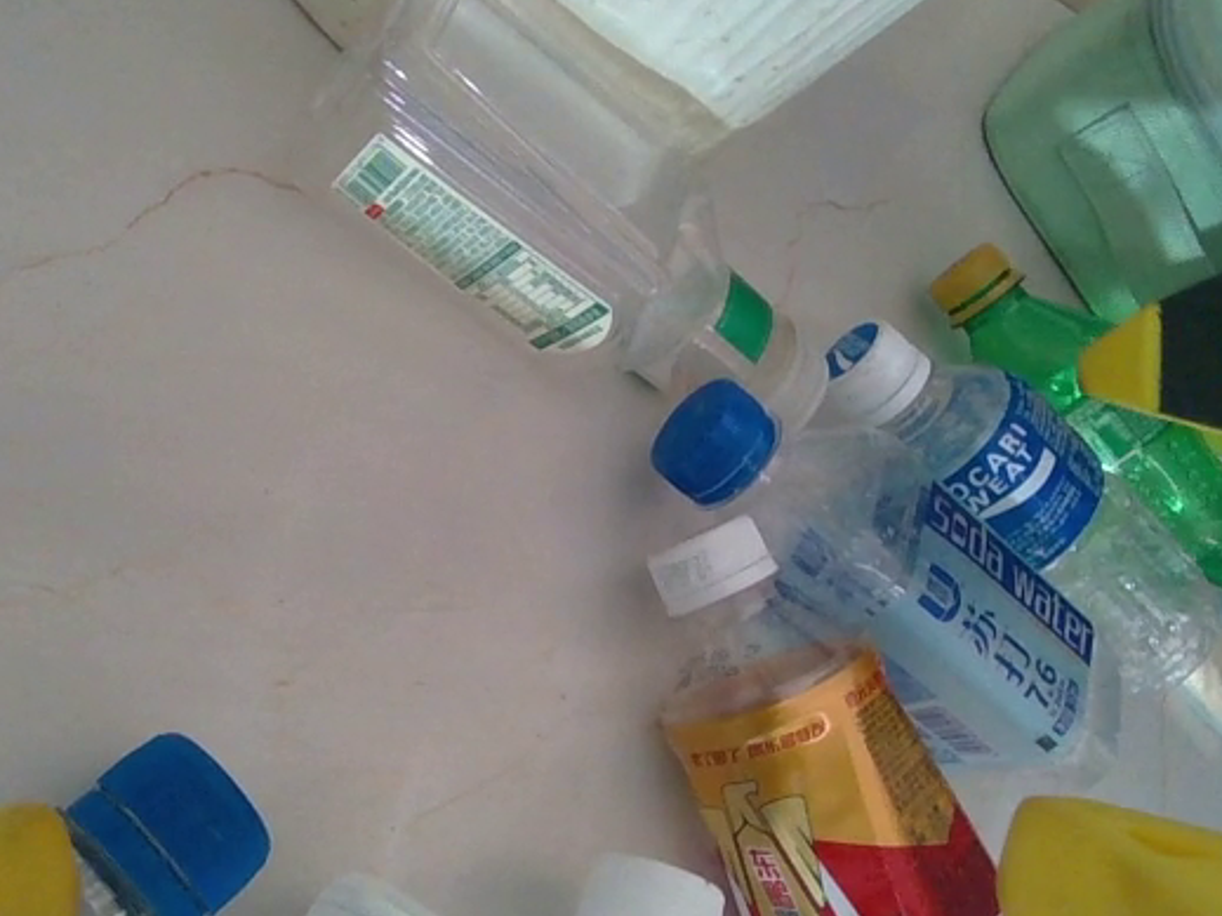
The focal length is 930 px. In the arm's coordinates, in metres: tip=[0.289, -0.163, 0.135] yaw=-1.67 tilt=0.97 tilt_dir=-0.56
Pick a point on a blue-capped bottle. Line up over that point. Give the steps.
Blue-capped bottle: at (170, 837)
Where the gripper would land: (282, 862)
Error right in the image ≈ -0.018 m
Error up in the image ≈ 0.003 m
Image right, in the arm's axes = (cos(yaw), sin(yaw)) = (cos(-1.67), sin(-1.67)) = (-0.099, -0.995)
Image up, in the arm's axes = (-sin(yaw), cos(yaw)) = (0.995, -0.099)
Move = error right × image right + error up × image up = -0.018 × (-0.099, -0.995) + 0.003 × (0.995, -0.099) = (0.005, 0.018) m
Goal = tip + move = (0.289, -0.163) + (0.005, 0.018) = (0.294, -0.145) m
Length of the move = √(0.005² + 0.018²) = 0.019 m
Lined up to begin with (within 0.02 m)? 0.019 < 0.02, so yes
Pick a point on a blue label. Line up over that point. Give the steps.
Blue label: at (1032, 481)
Where the gripper would land: (282, 862)
Error right in the image ≈ 0.216 m
Error up in the image ≈ 0.107 m
Image right, in the arm's axes = (cos(yaw), sin(yaw)) = (cos(-1.67), sin(-1.67)) = (-0.099, -0.995)
Image up, in the arm's axes = (-sin(yaw), cos(yaw)) = (0.995, -0.099)
Move = error right × image right + error up × image up = 0.216 × (-0.099, -0.995) + 0.107 × (0.995, -0.099) = (0.085, -0.226) m
Goal = tip + move = (0.289, -0.163) + (0.085, -0.226) = (0.374, -0.389) m
Length of the move = √(0.085² + (-0.226)²) = 0.241 m
Lined up to begin with (within 0.02 m)? 0.241 ≥ 0.02, so no
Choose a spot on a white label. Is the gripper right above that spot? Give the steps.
White label: at (394, 189)
Where the gripper would land: (282, 862)
Error right in the image ≈ 0.014 m
Error up in the image ≈ 0.147 m
Image right, in the arm's axes = (cos(yaw), sin(yaw)) = (cos(-1.67), sin(-1.67)) = (-0.099, -0.995)
Image up, in the arm's axes = (-sin(yaw), cos(yaw)) = (0.995, -0.099)
Move = error right × image right + error up × image up = 0.014 × (-0.099, -0.995) + 0.147 × (0.995, -0.099) = (0.145, -0.028) m
Goal = tip + move = (0.289, -0.163) + (0.145, -0.028) = (0.434, -0.191) m
Length of the move = √(0.145² + (-0.028)²) = 0.148 m
Lined up (within 0.02 m)? 0.148 ≥ 0.02, so no
